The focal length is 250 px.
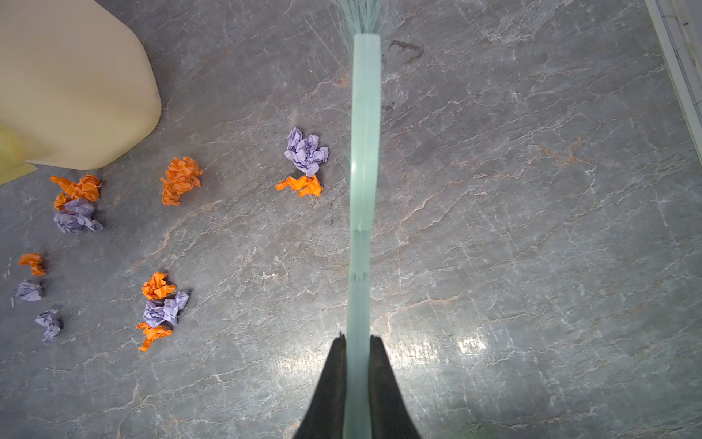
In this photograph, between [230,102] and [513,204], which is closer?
[513,204]

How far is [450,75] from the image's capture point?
27.8cm

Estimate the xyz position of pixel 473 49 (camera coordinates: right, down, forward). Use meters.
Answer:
(0.131, -0.169, 0.274)

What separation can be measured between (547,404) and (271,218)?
13.50 inches

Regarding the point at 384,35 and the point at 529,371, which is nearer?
the point at 529,371

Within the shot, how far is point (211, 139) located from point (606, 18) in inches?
18.65

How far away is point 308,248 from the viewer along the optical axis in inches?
11.83

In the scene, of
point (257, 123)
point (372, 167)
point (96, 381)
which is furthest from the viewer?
point (96, 381)

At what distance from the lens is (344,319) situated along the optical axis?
0.291 metres

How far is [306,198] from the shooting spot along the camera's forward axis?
1.005 feet

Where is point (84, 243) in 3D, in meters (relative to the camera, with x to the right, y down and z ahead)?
(-0.427, 0.048, 0.388)

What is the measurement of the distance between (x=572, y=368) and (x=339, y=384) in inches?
11.05

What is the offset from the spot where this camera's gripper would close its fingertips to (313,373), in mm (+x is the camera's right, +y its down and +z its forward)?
(-48, 127, 193)

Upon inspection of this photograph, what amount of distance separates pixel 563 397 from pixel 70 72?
592 mm

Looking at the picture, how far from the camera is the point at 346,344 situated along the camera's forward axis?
0.086 meters

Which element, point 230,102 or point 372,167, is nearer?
point 372,167

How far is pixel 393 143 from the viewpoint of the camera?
0.940ft

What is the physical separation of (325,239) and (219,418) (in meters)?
0.255

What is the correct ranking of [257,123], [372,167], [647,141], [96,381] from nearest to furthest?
[372,167] < [647,141] < [257,123] < [96,381]

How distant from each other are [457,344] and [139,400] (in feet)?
1.410

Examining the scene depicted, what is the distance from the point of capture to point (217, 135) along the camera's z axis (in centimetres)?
34.4

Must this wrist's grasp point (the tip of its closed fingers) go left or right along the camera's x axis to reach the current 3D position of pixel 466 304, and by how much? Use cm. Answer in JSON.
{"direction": "right", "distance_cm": 11.7}

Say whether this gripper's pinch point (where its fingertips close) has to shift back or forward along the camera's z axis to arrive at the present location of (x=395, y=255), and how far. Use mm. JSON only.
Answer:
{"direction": "forward", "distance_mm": 182}

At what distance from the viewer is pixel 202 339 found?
325mm

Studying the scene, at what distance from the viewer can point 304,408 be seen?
28.7cm

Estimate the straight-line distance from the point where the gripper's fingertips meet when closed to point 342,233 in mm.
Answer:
200

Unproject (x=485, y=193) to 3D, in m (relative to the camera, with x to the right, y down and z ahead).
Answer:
(0.138, -0.018, 0.260)
